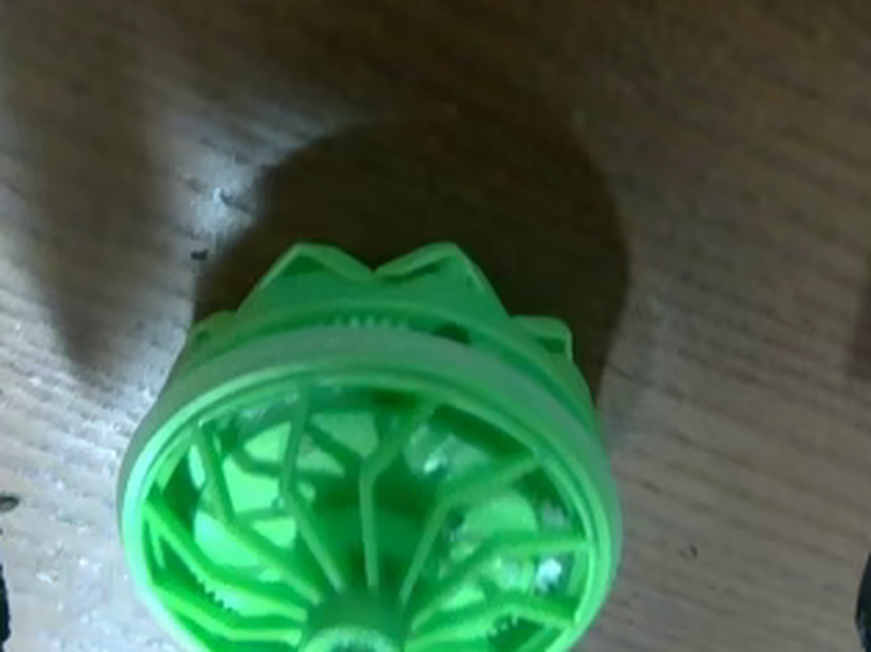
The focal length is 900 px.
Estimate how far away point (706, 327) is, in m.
0.105
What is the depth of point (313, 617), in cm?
8.2
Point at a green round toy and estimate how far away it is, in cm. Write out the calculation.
Position in the image: (371, 515)
Edges: (120, 479), (609, 479)
Span in pixels = 609 - 120 = 489 px
True span ≈ 4.7 cm
Depth = focal length × true span / span in pixels = 900 × 4.7 / 489 = 8.7 cm
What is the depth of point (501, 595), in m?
0.090
